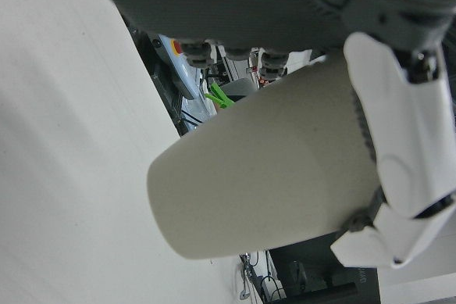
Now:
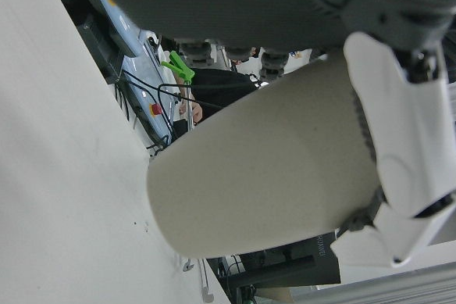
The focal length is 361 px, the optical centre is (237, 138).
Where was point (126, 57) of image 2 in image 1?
[184, 99]
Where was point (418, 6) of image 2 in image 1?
on the gripper
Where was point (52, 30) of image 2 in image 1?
[139, 88]
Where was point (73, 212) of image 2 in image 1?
[161, 249]
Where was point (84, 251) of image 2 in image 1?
[171, 284]
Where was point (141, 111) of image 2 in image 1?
hidden
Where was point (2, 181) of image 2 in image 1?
[118, 227]
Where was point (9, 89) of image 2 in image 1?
[117, 146]
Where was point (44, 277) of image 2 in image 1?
out of view
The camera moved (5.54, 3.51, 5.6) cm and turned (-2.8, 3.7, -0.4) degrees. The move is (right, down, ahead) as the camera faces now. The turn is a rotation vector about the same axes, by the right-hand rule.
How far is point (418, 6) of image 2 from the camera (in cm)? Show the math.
In image 1: it moves with the camera, so can't triangulate
Depth ≈ 6.5 cm
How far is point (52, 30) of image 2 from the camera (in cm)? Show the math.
In image 1: (139, 88)
Lens distortion: small
Without the rotation = (139, 88) rotated by (2.8, -3.7, 0.4) degrees = (113, 68)
Disparity in x = 113 - 52 = 61 px
Pixels from centre = 113 - 237 = -124 px
Depth = (focal length * move right - pixels from centre * move ahead) / disparity = (361 * 5.54 - (-124) * 5.6) / 61 = (1999.94 - (-694.4)) / 61 = 2694.34 / 61 = 44.2 cm
